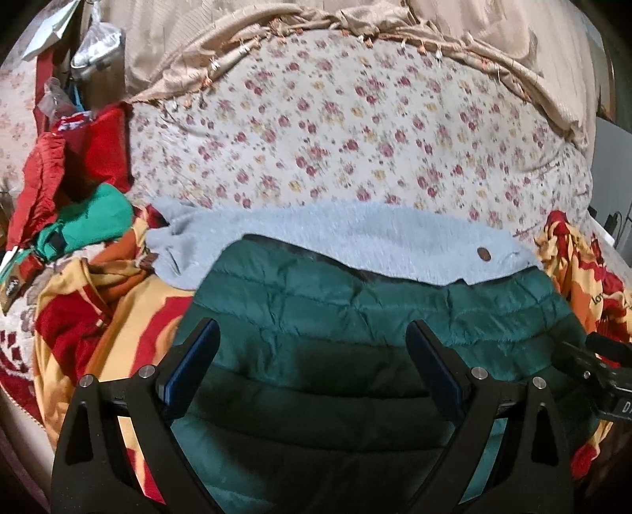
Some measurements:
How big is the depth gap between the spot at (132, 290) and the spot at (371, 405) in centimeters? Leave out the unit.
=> 20.0
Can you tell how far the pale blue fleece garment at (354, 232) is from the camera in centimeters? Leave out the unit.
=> 43.6
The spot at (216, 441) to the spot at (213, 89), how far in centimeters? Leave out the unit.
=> 66.8
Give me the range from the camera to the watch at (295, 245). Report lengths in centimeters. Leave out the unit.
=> no watch in view
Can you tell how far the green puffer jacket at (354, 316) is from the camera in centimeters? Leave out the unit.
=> 19.6
